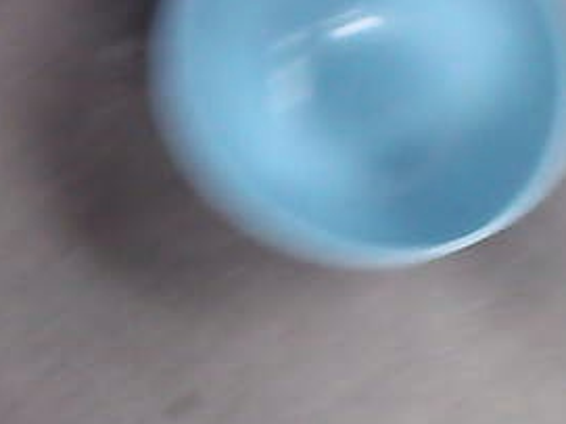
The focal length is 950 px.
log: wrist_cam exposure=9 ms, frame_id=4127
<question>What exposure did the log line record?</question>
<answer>The log line recorded an exposure of 9 ms.</answer>
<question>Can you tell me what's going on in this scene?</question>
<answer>A round, shiny blue container, like a cup or bowl, is seen from close up, with its top and right side running up to the edges of the frame. Around it is a plain greyish-brown surface with a dark shadow to the left, and nothing else stands out.</answer>
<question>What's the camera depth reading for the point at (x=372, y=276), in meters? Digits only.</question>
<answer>0.319</answer>
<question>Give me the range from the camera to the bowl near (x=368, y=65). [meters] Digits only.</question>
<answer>0.319</answer>
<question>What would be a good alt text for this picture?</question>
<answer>A blurry close-up of a round, light blue, hollow container on a greyish-brown surface.</answer>
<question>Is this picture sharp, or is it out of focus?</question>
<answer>It is quite blurry, with soft edges and little visible detail.</answer>
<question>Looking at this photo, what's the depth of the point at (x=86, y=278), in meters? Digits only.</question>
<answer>0.332</answer>
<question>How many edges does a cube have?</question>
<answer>Twelve edges</answer>
